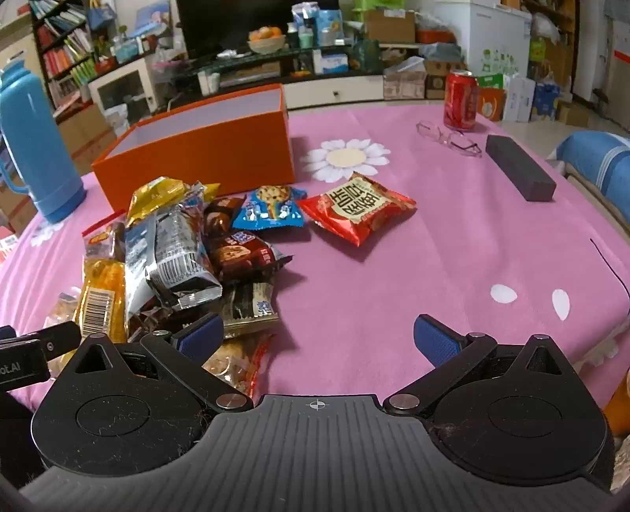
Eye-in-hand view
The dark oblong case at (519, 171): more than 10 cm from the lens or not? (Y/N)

Y

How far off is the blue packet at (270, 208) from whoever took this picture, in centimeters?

30.5 cm

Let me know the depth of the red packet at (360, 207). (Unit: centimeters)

28.9 cm

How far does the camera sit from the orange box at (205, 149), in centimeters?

33.0 cm

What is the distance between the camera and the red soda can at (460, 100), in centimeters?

44.2 cm

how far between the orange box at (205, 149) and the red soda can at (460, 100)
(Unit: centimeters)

43.7 cm

